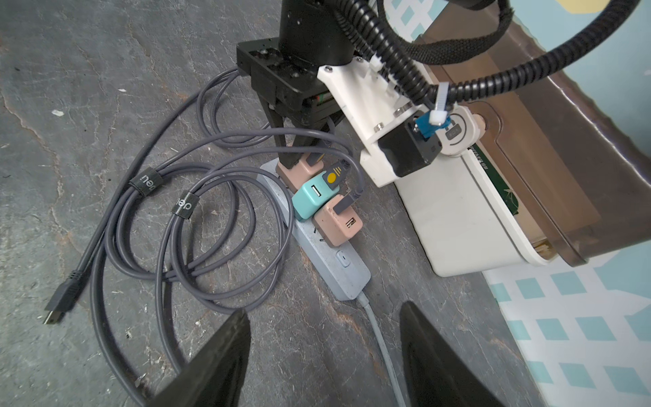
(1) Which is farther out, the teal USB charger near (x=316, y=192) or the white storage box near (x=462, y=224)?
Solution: The white storage box is further.
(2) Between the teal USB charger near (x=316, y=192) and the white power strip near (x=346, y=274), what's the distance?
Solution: My estimate is 9.5 cm.
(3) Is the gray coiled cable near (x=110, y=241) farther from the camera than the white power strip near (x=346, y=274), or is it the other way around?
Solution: That would be the white power strip.
